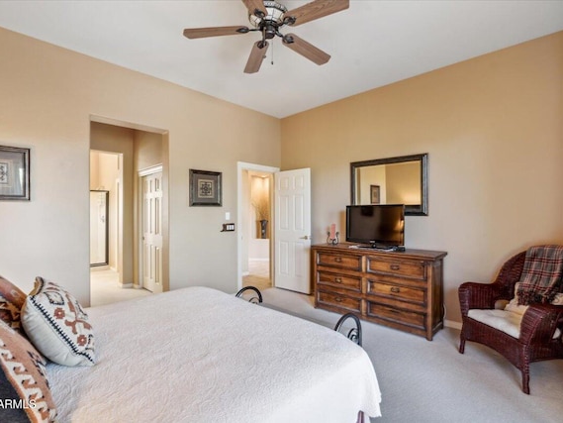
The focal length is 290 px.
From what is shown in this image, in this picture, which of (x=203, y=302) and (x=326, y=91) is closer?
(x=203, y=302)

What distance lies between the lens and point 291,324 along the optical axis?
176 centimetres

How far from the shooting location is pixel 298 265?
483 centimetres

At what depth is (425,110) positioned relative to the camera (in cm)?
359

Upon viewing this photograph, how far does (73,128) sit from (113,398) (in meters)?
2.97

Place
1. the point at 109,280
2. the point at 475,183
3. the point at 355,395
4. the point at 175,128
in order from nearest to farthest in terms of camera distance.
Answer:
the point at 355,395 → the point at 475,183 → the point at 175,128 → the point at 109,280

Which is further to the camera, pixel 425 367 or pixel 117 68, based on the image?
pixel 117 68

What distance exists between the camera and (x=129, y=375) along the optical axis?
1.22 m

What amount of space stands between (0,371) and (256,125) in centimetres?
456

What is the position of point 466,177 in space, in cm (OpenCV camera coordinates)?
(210, -38, 328)

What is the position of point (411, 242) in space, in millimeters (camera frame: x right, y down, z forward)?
(1671, 396, 3727)

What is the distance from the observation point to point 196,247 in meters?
4.05

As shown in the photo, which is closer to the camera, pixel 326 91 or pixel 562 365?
pixel 562 365

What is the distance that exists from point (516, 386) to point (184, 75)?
449cm

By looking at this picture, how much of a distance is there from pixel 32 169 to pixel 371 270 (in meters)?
3.72

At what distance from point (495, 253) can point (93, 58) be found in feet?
15.9

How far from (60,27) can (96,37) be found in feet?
0.90

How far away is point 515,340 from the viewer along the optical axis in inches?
88.1

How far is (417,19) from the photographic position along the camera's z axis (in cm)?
255

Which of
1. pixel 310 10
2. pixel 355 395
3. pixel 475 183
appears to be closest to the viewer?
pixel 355 395

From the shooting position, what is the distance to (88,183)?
317cm

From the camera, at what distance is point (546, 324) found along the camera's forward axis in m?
2.18

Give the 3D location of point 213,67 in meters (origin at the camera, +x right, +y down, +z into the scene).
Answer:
(-0.81, -1.69, 3.41)
